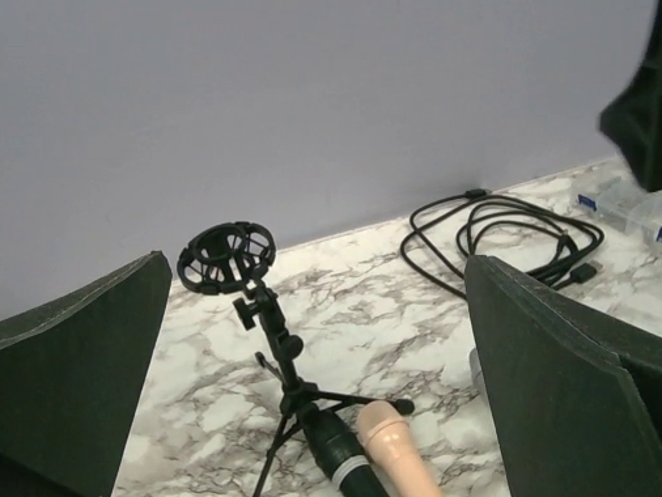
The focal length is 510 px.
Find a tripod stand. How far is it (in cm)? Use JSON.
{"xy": [229, 257], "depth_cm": 47.8}
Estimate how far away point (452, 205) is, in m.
0.82
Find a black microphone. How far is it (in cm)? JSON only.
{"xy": [336, 450], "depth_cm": 46.7}
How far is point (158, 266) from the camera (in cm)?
14.4
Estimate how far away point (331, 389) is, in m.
0.57
